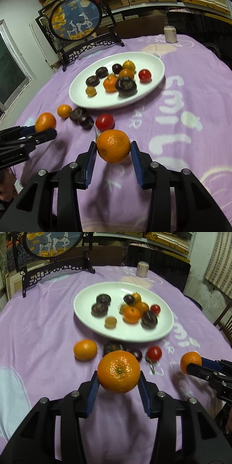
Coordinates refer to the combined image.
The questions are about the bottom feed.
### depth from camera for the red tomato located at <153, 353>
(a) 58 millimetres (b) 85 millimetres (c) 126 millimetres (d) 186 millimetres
(d)

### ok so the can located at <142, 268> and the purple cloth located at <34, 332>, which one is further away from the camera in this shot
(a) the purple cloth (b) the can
(b)

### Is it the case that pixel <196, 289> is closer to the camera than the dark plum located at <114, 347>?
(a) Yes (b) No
(b)

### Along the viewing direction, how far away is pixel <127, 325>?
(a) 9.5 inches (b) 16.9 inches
(a)

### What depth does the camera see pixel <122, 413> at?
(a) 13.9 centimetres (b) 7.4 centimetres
(a)

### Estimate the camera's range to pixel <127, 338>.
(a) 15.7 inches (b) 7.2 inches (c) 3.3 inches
(b)

